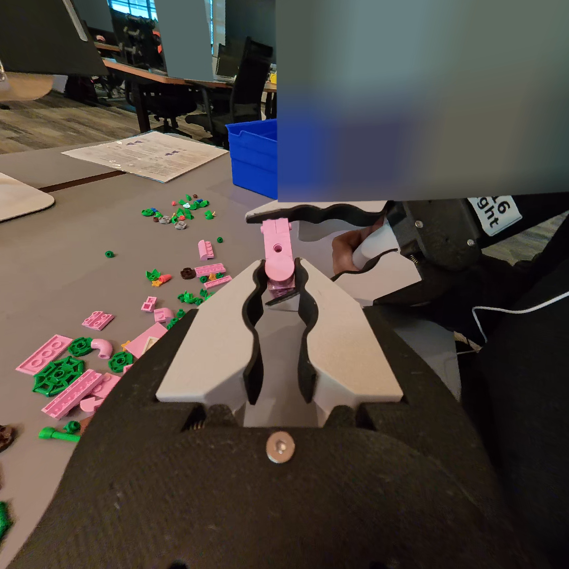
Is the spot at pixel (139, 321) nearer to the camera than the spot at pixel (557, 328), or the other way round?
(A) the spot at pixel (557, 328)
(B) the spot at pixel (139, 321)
A

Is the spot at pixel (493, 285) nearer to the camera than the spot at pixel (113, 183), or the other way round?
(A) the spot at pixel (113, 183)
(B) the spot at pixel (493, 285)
B

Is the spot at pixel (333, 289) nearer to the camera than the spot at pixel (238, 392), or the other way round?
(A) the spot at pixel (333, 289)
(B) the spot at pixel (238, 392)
B

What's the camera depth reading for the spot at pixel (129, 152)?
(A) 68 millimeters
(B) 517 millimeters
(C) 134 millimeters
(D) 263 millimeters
B

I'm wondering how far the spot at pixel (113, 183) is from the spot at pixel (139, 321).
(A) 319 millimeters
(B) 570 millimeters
A

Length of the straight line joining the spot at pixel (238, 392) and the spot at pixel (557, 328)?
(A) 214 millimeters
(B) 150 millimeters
A

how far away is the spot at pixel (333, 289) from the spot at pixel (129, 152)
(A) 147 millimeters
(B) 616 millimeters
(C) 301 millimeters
B

